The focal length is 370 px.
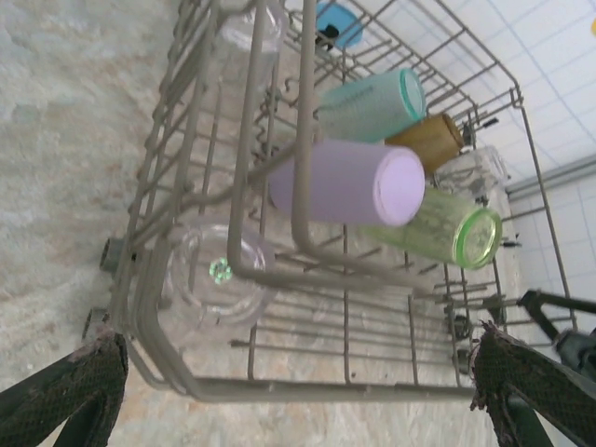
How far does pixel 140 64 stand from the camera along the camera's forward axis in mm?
354

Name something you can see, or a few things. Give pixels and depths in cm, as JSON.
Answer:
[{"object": "amber cup", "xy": [427, 140], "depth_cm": 44.5}]

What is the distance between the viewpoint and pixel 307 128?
11.0cm

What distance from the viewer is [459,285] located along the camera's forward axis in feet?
1.795

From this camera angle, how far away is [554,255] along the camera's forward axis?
0.802 metres

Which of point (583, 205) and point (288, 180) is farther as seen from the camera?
point (583, 205)

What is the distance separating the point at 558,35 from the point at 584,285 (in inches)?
19.46

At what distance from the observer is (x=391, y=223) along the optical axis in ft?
0.924

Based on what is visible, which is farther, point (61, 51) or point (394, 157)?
point (61, 51)

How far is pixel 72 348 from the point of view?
0.823 feet

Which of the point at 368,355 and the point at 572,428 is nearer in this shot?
the point at 572,428

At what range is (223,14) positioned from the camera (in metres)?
0.208

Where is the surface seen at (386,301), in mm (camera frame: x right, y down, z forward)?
(115, 98, 469)

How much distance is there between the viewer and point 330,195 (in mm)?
303

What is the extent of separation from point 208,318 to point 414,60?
1.872 feet

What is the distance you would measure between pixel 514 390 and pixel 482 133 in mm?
780

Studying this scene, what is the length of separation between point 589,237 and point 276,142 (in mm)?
740

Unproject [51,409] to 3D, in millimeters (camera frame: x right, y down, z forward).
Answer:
(-46, 35, 68)
